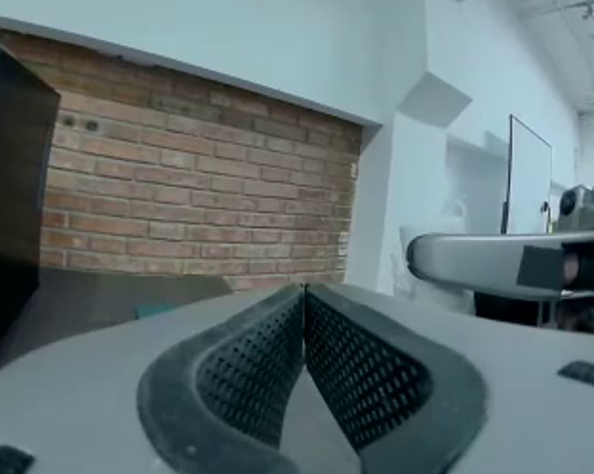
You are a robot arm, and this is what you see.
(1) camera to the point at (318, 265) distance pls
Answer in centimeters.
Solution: approximately 127.3 centimeters
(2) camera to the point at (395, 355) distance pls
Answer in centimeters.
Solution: approximately 7.5 centimeters
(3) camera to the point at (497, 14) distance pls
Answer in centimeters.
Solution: approximately 169.3 centimeters
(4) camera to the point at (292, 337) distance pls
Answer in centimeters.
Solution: approximately 11.1 centimeters
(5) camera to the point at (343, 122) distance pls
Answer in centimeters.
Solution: approximately 118.9 centimeters
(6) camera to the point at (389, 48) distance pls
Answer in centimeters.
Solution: approximately 105.8 centimeters
